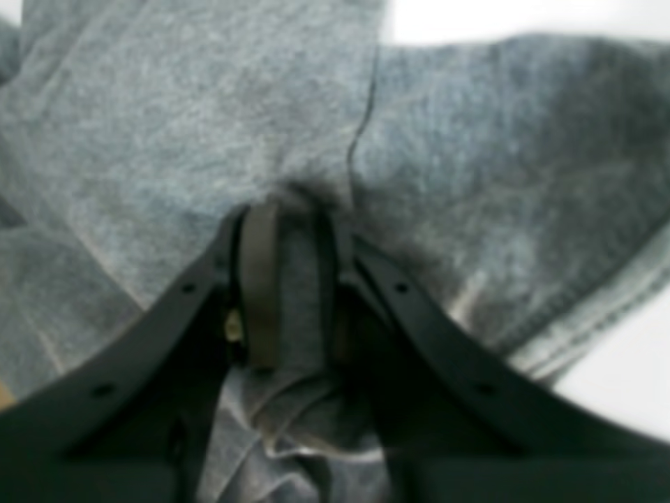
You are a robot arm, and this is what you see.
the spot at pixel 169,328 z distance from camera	2.7 inches
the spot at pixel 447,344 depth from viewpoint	2.7 inches
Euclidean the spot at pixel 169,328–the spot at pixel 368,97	3.2 inches
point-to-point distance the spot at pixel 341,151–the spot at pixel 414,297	2.0 inches
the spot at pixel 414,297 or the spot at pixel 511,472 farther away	the spot at pixel 414,297
